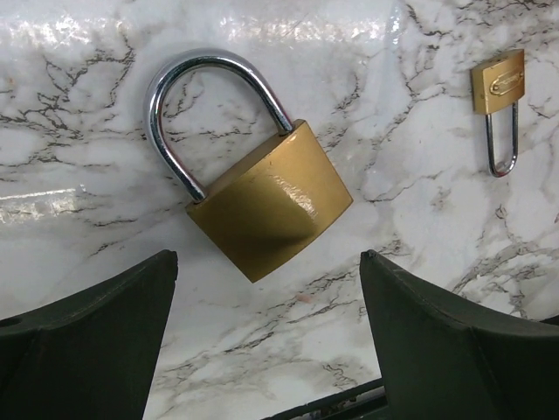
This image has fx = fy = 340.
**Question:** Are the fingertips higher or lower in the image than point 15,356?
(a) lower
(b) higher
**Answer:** (b)

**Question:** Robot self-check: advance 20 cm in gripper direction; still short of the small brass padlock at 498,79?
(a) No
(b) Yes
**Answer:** (a)

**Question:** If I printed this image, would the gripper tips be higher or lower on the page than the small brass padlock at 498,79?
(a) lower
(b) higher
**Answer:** (a)

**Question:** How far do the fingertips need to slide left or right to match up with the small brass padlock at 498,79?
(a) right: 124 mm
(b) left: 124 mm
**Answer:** (a)

